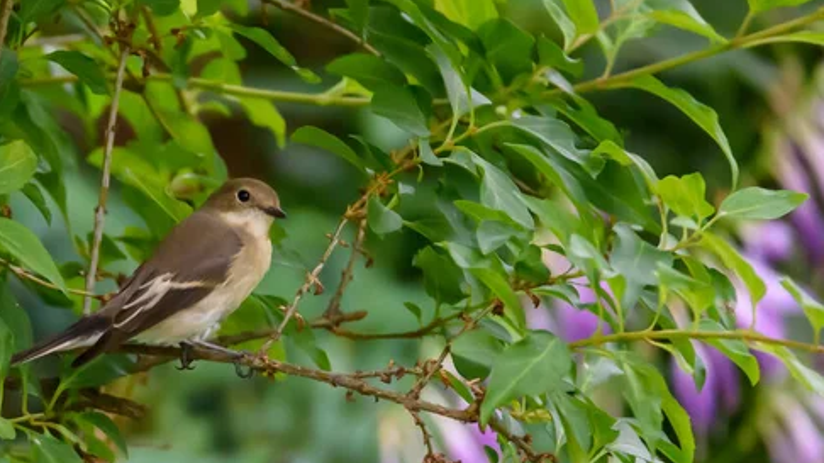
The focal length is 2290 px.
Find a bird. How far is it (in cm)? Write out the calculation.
Pixel: (182, 280)
Edge pixels: (12, 362), (277, 206)
Size in the image = sqrt((277 - 12)**2 + (362 - 206)**2) = 308 px
Actual size ~ 12.2 cm
Distance = focal length * actual size / size in the image = 2290 * 12.2 / 308 = 90.7 cm
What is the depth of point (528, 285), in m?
0.699
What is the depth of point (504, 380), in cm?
64.0
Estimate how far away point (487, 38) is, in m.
0.721
